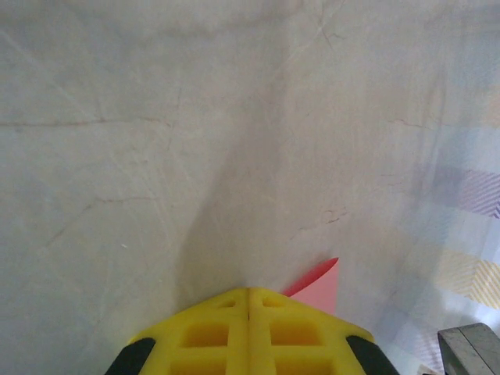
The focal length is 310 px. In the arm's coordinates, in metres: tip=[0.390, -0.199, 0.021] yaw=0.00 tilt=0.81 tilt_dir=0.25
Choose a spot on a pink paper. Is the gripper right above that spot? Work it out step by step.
Pink paper: at (315, 289)
Going straight down, the gripper lands at: (243, 301)
Gap right in the image ≈ 0.040 m
Gap up in the image ≈ -0.015 m (measured parallel to the ground, though from here the point appears above the landing spot)
Image right, in the arm's axes = (cos(yaw), sin(yaw)) = (cos(0.00), sin(0.00)) = (1.000, 0.000)
Image up, in the arm's axes = (-sin(yaw), cos(yaw)) = (0.000, 1.000)
Move = gap right * image right + gap up * image up = 0.040 * (1.000, 0.000) + (-0.015) * (0.000, 1.000) = (0.040, -0.015) m
Goal = tip + move = (0.390, -0.199) + (0.040, -0.015) = (0.430, -0.214) m
Distance to move = sqrt(0.040^2 + (-0.015)^2) = 0.043 m
Lined up (within 0.02 m)? 0.043 >= 0.02, so no
